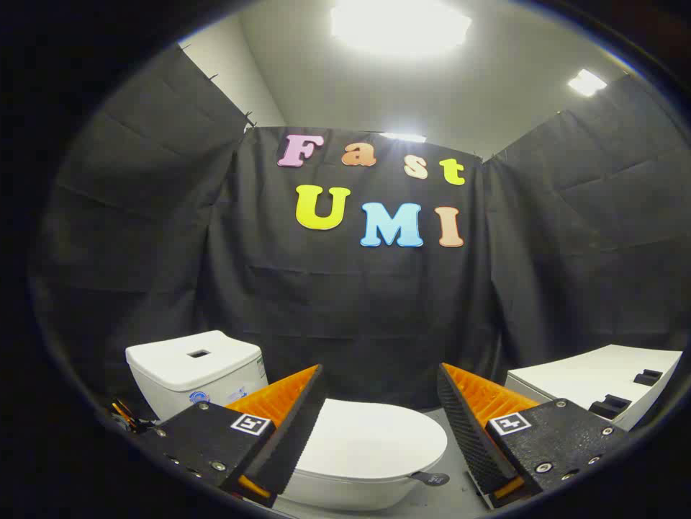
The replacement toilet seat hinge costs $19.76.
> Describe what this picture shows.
A fisheye view past two black and orange gripper fingers shows a white toilet with its lid down, in a space lined with dark curtains and decorated with colourful letters.
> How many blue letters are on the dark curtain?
Just one
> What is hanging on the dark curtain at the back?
Colourful letters are on the dark curtain at the back.
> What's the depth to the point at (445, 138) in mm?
around 2817 mm
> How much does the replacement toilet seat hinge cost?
The replacement toilet seat hinge costs $19.76.
